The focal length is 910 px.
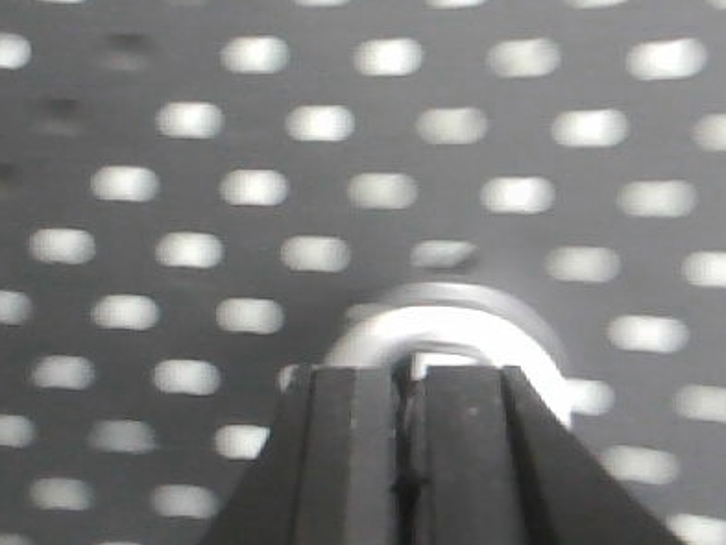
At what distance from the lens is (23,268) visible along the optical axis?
16.7cm

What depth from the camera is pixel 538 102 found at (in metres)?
0.155

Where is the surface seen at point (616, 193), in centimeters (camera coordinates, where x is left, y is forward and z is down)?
(-4.4, 15.6, -1.4)

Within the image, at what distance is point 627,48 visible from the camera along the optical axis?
151 mm

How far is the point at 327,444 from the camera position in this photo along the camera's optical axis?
0.097 metres

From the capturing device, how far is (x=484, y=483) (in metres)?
0.092

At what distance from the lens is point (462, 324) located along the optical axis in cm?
13.4

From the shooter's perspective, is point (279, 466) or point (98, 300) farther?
point (98, 300)

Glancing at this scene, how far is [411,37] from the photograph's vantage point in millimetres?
153

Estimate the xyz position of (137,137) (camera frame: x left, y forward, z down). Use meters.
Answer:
(0.040, 0.163, -0.024)

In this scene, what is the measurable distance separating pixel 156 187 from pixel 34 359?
0.038 meters

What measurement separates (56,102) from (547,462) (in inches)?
4.38

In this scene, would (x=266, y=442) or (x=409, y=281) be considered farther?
(x=409, y=281)

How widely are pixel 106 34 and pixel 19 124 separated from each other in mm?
21

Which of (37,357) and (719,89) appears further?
(37,357)

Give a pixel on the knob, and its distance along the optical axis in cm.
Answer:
[453,318], 13.4 cm

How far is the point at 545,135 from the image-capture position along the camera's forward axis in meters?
0.156
